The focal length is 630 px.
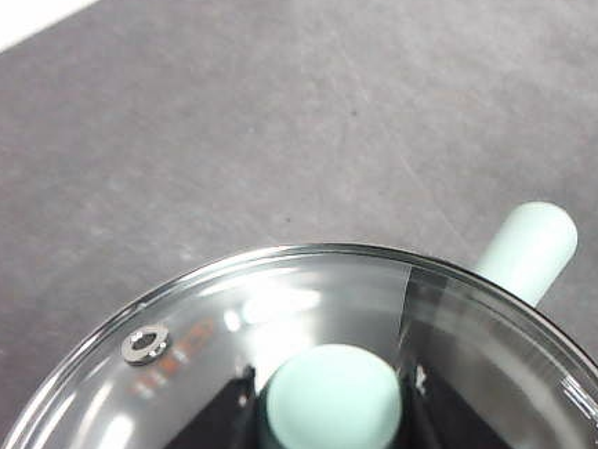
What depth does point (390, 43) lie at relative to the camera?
563mm

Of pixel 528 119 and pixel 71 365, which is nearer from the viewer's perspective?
pixel 71 365

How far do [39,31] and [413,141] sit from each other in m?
0.346

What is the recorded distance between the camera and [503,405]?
0.601 feet

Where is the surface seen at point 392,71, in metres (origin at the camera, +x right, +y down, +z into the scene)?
(0.081, -0.131, 0.536)

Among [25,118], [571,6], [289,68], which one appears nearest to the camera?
[25,118]

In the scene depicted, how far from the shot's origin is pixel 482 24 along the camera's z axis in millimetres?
585

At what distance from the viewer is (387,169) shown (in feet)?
1.499

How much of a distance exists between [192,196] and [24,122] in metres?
0.154

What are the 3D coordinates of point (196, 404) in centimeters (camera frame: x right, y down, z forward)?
(-3.1, 5.4, 18.9)

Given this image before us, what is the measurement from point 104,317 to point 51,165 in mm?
142

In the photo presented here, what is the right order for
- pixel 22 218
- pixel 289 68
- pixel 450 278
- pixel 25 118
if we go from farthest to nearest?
pixel 289 68 > pixel 25 118 > pixel 22 218 > pixel 450 278

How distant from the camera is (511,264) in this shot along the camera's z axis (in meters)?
0.257

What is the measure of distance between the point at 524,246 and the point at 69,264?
10.81 inches

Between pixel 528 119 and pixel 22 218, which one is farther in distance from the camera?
pixel 528 119

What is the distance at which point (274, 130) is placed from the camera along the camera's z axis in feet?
1.589

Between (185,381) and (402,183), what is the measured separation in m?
0.289

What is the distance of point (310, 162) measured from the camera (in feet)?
1.513

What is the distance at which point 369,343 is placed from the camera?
19.6 cm

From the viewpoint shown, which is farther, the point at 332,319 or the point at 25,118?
the point at 25,118

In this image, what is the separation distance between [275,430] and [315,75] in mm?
450

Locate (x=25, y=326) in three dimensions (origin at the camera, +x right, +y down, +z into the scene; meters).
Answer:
(-0.156, 0.059, 0.369)

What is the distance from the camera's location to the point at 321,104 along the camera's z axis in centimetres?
50.5
